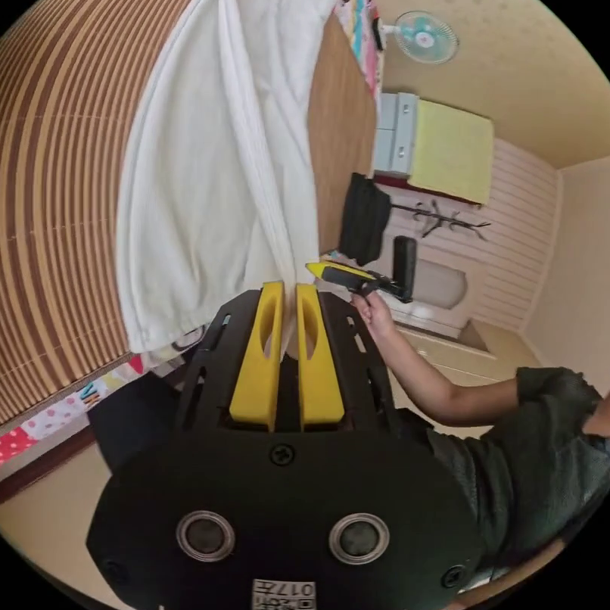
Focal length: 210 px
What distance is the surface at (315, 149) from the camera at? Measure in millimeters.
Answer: 473 millimeters.
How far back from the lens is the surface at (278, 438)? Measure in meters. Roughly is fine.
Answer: 0.05 meters.
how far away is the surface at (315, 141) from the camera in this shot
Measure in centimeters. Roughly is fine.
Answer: 45 centimeters.
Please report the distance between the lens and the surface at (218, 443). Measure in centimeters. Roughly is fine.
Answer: 5 centimeters.
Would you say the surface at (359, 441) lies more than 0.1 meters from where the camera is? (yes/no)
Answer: No.
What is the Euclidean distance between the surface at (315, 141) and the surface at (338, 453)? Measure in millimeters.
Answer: 614 millimeters.
